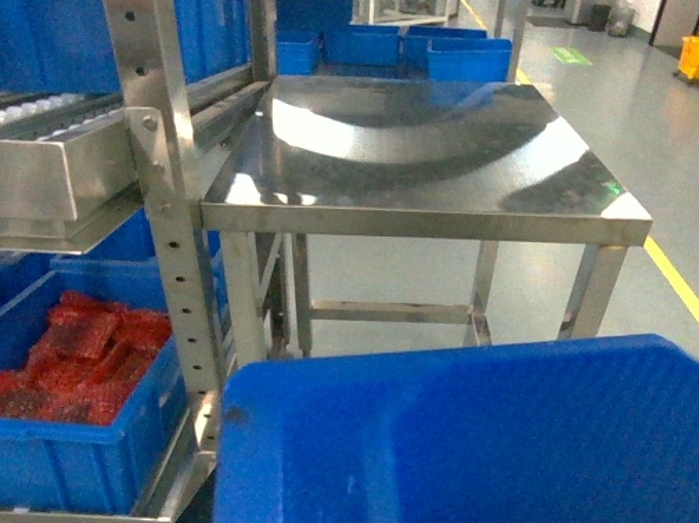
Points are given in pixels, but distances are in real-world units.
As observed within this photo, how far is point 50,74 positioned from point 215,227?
507 mm

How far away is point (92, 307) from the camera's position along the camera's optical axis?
44.44 inches

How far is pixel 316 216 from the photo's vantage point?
703mm

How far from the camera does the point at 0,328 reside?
3.222 feet

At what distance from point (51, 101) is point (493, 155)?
663 mm

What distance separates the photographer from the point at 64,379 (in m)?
0.945

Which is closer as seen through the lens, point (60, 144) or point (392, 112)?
point (60, 144)

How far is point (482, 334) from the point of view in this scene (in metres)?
1.420

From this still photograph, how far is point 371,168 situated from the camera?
800 millimetres

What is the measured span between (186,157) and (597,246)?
1.714 ft

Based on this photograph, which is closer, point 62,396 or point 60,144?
point 60,144

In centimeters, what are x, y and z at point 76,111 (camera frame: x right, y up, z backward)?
(-42.1, 23.2, -88.9)

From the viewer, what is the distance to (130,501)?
805 millimetres

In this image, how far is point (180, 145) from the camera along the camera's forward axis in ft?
2.072

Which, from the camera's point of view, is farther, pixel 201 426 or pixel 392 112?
pixel 392 112

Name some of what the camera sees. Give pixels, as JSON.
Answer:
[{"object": "big blue bin", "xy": [500, 475]}]

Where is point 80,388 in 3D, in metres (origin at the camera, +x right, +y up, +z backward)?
(-0.438, -0.208, -0.912)

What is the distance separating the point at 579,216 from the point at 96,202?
21.35 inches
